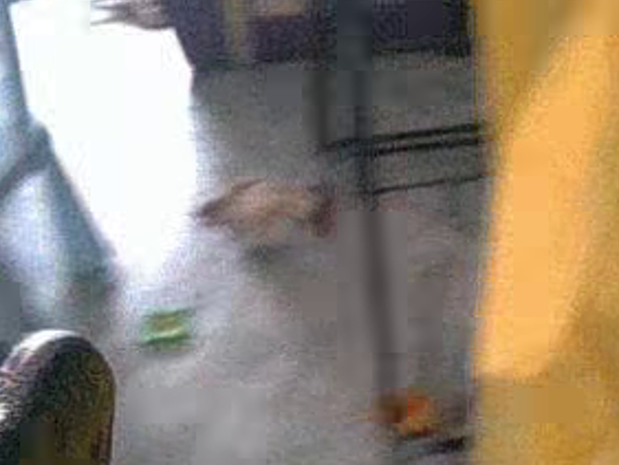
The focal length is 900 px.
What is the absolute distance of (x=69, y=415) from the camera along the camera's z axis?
0.086m

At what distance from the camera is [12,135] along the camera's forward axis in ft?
4.269

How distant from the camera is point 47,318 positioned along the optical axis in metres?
1.390

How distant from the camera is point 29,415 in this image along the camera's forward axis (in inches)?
3.08
